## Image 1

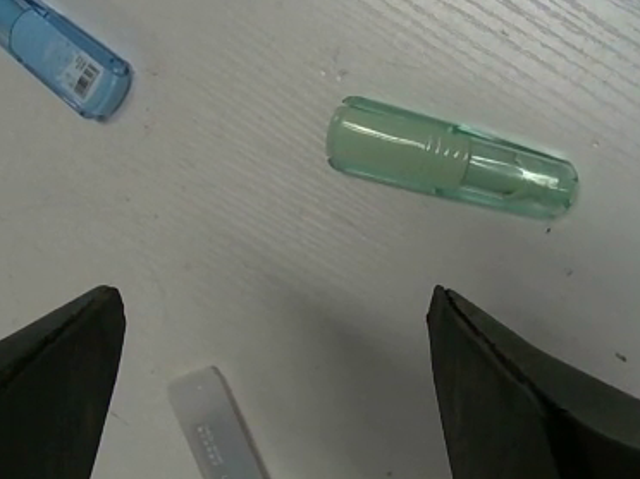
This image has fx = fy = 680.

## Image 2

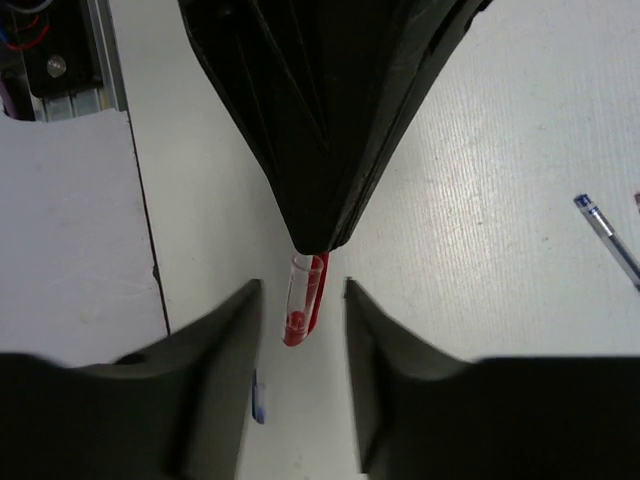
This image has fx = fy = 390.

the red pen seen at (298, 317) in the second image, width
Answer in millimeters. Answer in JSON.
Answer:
{"answer_mm": 11}
